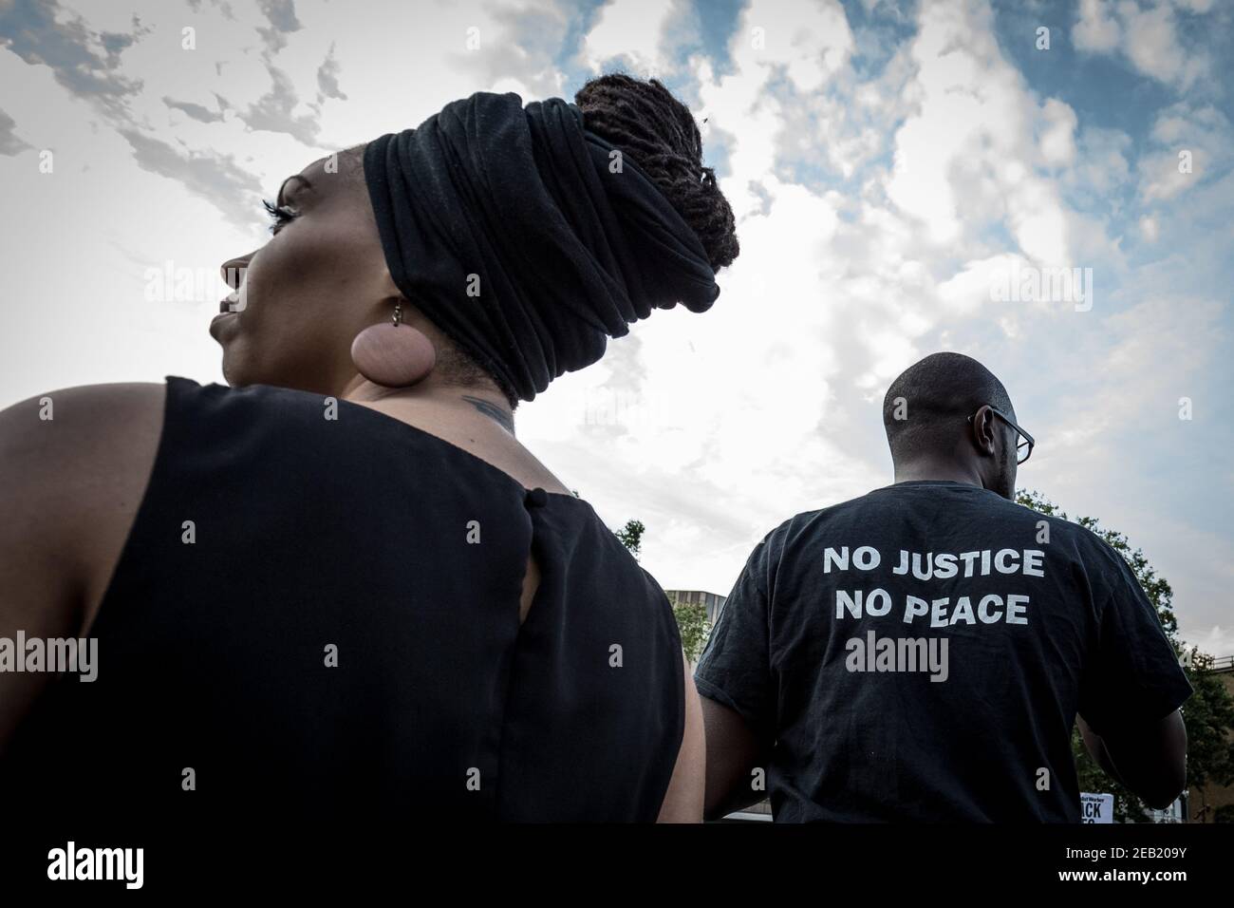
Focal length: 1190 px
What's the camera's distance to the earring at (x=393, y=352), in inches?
31.1 inches
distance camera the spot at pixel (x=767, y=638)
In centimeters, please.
138.1 centimeters
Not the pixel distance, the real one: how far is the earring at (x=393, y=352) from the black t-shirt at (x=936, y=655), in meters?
0.732 meters
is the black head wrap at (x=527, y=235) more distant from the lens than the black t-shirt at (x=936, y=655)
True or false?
False
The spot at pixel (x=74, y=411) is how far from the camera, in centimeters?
62.5 centimeters
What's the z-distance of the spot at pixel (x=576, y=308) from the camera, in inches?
34.2 inches
